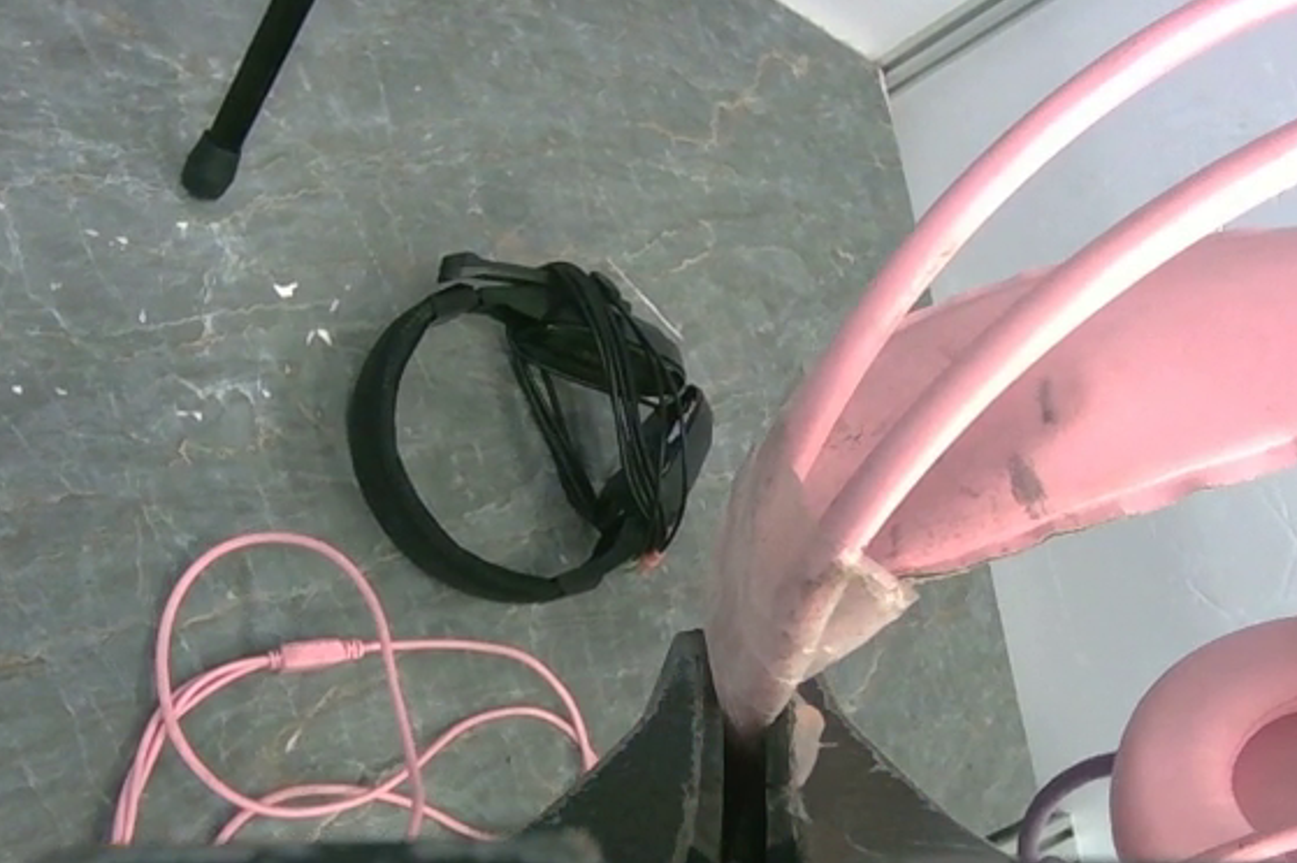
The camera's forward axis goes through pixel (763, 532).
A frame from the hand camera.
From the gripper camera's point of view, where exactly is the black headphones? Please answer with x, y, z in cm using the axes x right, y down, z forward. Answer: -9.2, -9.5, 50.3
